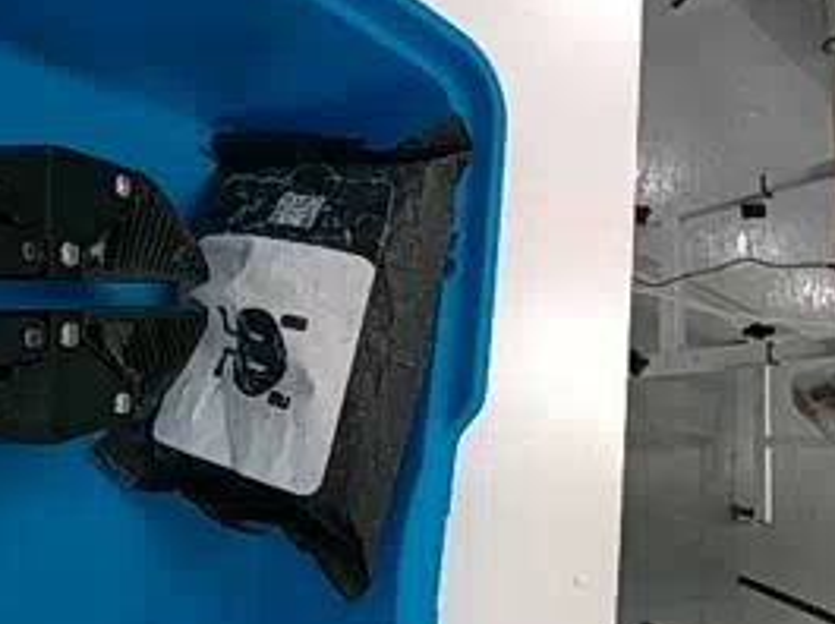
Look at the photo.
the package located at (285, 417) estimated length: 11.4 centimetres.
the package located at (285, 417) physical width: 6.4 centimetres.
